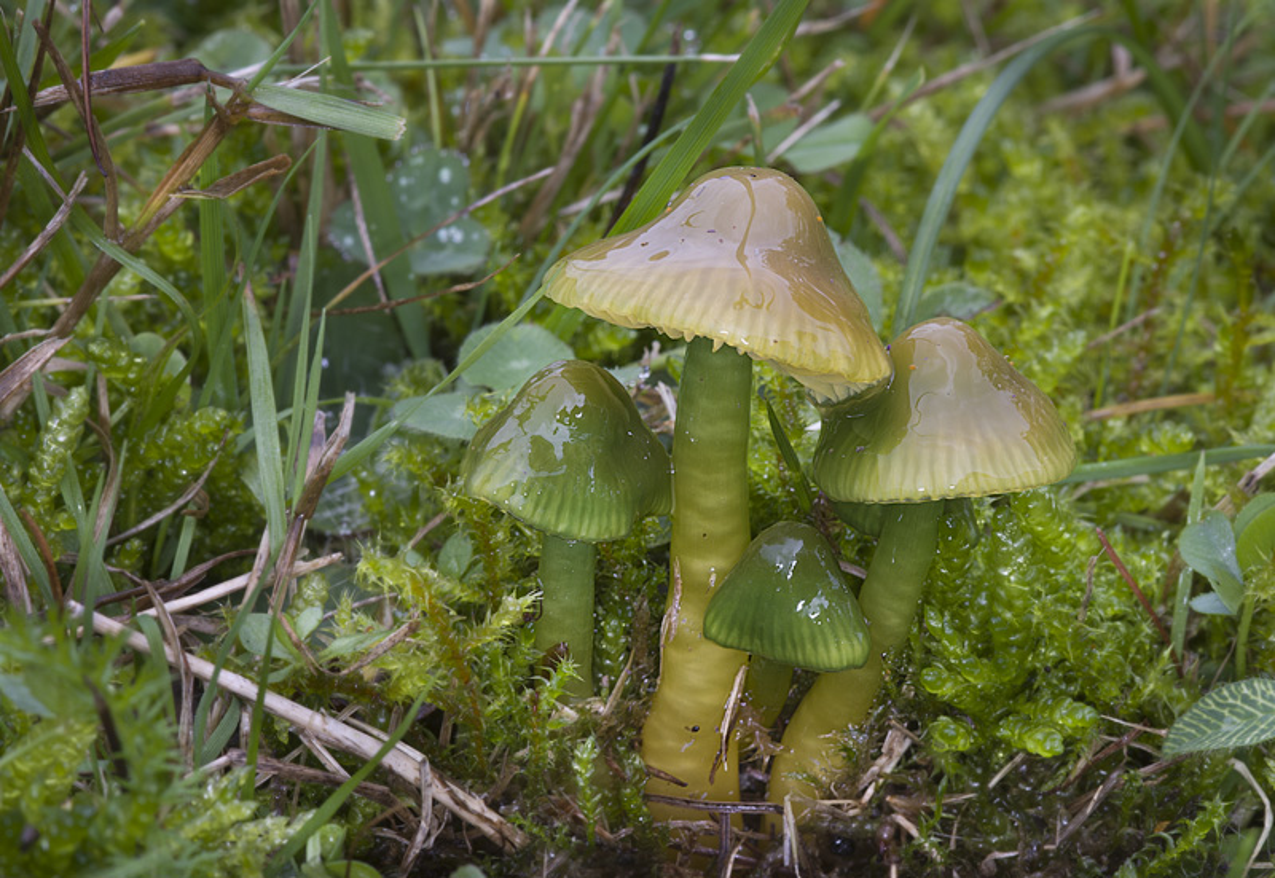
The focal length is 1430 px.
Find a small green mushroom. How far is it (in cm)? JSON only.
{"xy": [912, 480], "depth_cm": 10.8}
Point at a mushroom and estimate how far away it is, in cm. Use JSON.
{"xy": [727, 316], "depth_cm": 10.1}
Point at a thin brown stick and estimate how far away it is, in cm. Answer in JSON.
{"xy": [335, 735], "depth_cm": 11.4}
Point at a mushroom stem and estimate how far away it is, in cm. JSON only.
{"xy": [695, 582], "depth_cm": 11.9}
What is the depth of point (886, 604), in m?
0.120
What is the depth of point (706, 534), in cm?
11.8
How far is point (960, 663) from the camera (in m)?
0.124
